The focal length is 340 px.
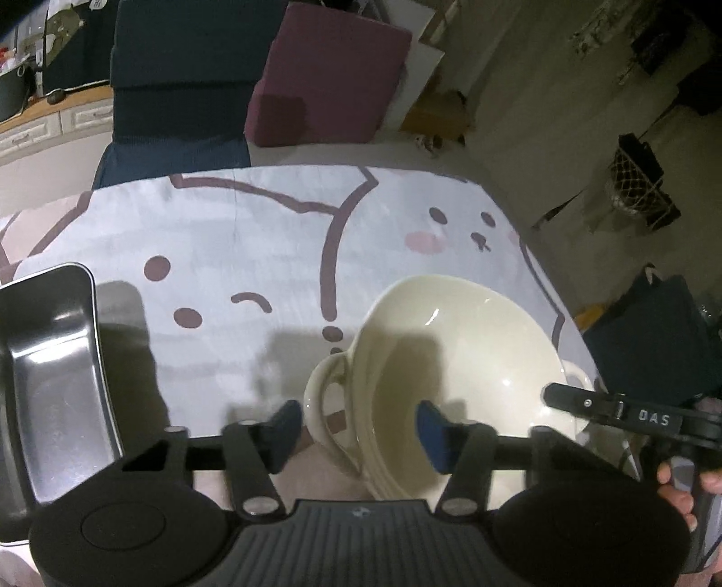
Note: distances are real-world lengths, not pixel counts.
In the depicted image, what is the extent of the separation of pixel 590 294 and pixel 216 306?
239.2 cm

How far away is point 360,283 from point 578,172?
230.3 cm

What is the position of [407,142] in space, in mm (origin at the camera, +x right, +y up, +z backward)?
(326, 1285, -2050)

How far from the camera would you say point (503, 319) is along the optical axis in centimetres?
20.8

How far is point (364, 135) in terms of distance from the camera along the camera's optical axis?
1.809 metres

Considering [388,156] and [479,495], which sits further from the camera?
[388,156]

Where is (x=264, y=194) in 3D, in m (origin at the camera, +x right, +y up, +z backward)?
(-0.082, 0.116, -0.266)

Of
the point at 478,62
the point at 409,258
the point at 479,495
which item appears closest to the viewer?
the point at 479,495

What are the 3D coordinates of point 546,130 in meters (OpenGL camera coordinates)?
(1.319, 1.408, -1.806)

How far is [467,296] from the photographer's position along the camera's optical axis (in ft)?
0.664

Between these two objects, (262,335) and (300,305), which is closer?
(262,335)

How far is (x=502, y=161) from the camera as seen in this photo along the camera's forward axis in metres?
2.214

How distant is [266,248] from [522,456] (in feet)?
0.726

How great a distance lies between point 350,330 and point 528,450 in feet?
0.558

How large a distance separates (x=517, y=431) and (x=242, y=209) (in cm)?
26.1

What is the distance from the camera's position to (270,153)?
148.3 centimetres

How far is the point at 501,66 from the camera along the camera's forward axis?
1866 millimetres

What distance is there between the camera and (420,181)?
368 millimetres

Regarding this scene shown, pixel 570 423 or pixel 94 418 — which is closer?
pixel 94 418

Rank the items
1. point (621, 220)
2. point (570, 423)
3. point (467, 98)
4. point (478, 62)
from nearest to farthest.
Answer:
1. point (570, 423)
2. point (621, 220)
3. point (478, 62)
4. point (467, 98)

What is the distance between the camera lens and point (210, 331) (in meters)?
0.198

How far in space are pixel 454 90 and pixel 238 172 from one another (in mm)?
2882

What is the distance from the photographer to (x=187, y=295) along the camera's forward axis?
0.663ft
